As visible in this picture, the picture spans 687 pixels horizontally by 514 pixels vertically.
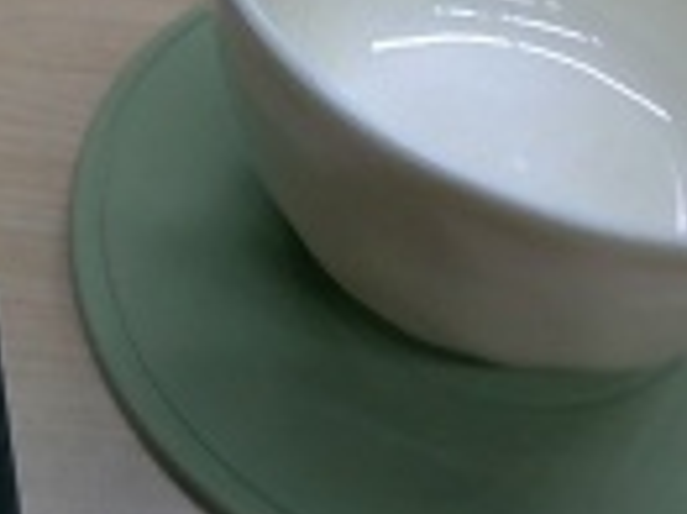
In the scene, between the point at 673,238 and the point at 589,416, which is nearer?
the point at 673,238

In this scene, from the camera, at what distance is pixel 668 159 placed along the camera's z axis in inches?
8.43

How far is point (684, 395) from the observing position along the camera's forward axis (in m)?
0.197

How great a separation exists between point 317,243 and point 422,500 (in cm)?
4.4

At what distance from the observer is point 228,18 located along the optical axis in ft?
0.514

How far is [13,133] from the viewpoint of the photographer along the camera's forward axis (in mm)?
217

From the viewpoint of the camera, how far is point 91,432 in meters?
0.183

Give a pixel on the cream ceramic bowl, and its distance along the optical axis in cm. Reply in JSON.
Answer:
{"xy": [589, 44], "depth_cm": 22.4}

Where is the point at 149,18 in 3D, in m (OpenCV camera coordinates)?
(-0.039, -0.050, 0.241)

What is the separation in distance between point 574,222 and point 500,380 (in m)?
0.062

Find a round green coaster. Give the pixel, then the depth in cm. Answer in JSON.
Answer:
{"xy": [485, 458], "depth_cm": 18.4}

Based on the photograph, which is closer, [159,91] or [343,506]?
[343,506]

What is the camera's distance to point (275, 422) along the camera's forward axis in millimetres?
184

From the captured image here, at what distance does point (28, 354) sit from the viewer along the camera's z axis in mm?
190

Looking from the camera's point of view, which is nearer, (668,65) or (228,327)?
(228,327)

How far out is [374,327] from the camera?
0.197m

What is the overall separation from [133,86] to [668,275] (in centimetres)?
11.8

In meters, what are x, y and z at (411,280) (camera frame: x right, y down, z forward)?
(0.010, 0.003, 0.164)

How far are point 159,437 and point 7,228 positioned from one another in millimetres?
50
